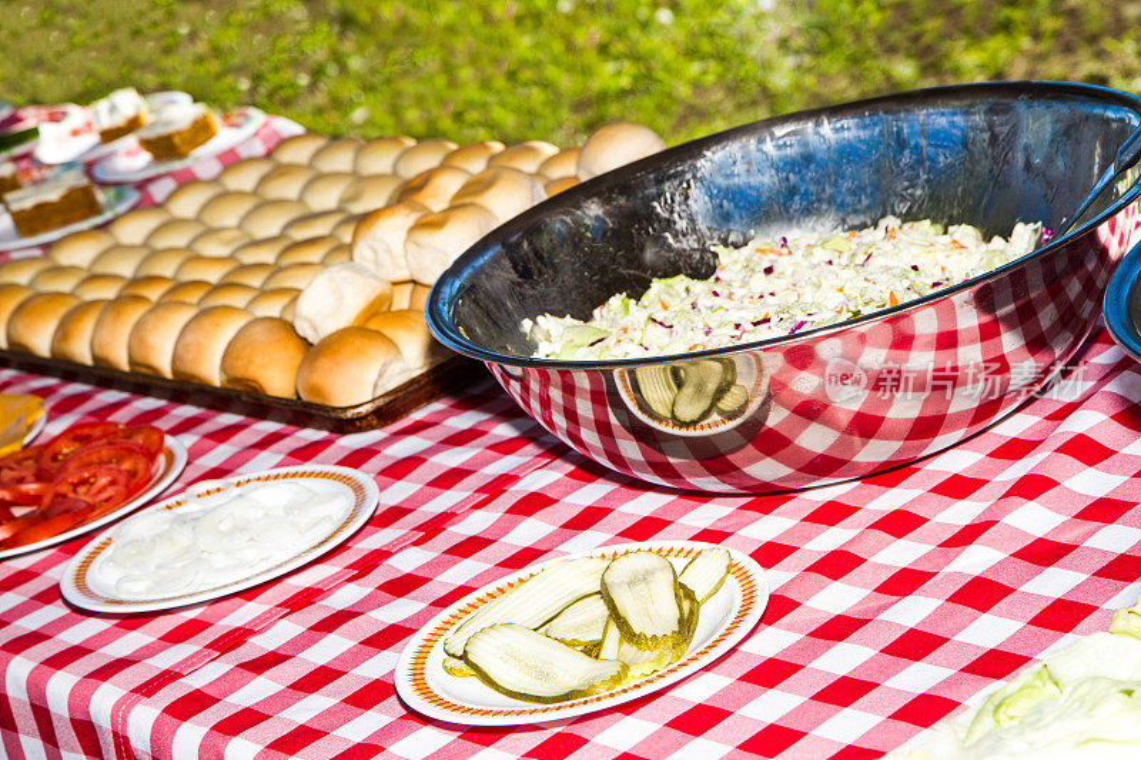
> The pickle slice near [534, 599] — depth? A rough figure will do. Tell me briefly.
Roughly 88cm from the viewpoint.
> Which has more distance from the camera: the small plate with dessert near [177, 141] or the sliced tomato near [114, 458]? Answer in a sentence.
I think the small plate with dessert.
> Are the camera and pixel [749, 465] less than 190cm apart? (yes/no)
yes
> What's the straight distance from pixel [725, 568] over to the sliced tomato near [114, 458]? A rough figure will do. Tell me briefly.
48cm or so.
> What's the distance to pixel [725, 568] from the camera position? A rough figure will do. Answer in a sentence.
I'd say 87cm.
> Distance of the white bread roll near [348, 367] from the lens? A rough figure will do. Tell me briefly.
118cm.
> What is the depth value of pixel [497, 635]? A rough figure will do. Tell me briefly.
85cm or so.
> Quick one: depth of pixel [407, 362]? A rough figure will do. Tell me briefly.
Roughly 121cm.
